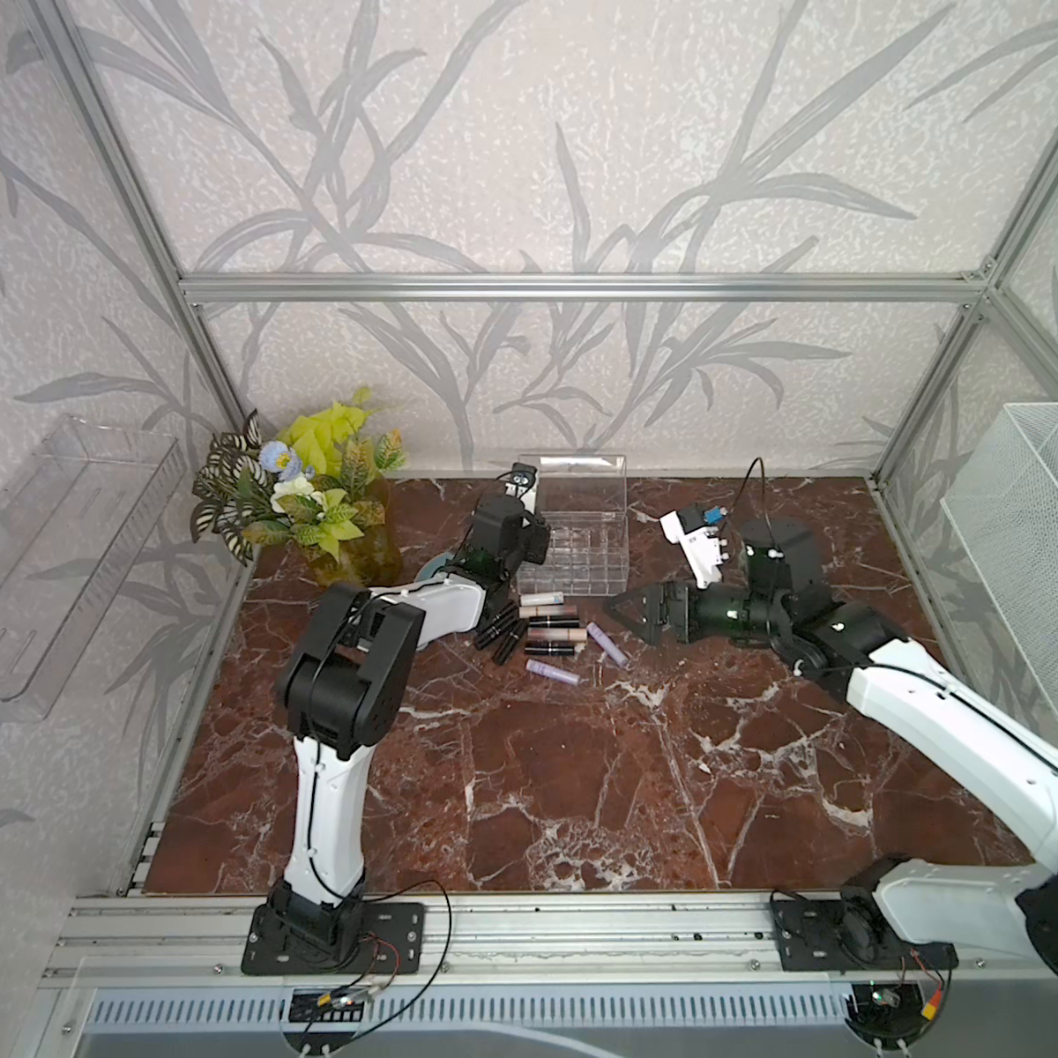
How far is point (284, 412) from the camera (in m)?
1.158
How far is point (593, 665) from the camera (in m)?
0.981
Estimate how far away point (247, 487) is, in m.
0.896
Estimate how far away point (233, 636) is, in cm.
101.8
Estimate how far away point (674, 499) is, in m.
1.210
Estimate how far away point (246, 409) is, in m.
1.139
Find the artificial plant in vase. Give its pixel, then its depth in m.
(313, 489), 0.892 m
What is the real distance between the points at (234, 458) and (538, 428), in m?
0.518
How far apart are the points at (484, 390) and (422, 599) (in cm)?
58.4
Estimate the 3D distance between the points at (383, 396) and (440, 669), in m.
0.490
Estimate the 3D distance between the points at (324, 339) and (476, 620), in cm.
57.7
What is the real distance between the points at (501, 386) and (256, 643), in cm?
57.8
